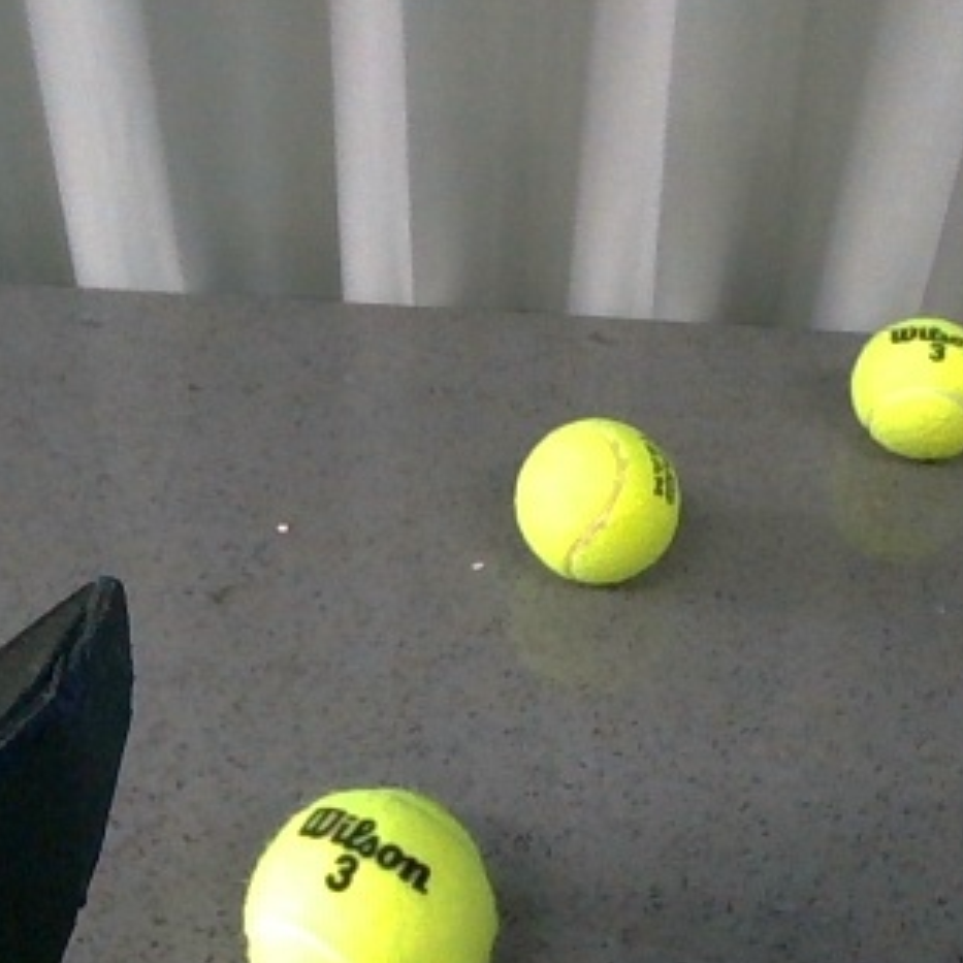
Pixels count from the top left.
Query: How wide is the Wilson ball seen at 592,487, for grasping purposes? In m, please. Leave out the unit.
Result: 0.066
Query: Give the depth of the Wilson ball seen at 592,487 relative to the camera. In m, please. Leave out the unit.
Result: 0.488
